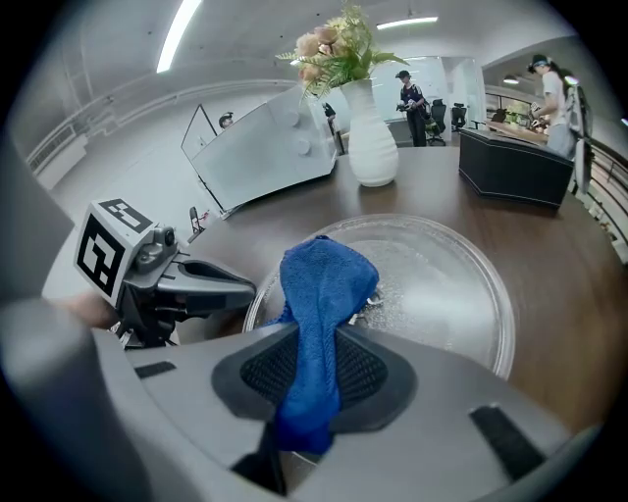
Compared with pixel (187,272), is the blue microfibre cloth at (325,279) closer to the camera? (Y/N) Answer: Y.
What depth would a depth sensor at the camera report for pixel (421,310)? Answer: 4.0 inches.
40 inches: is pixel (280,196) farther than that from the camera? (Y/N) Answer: N.
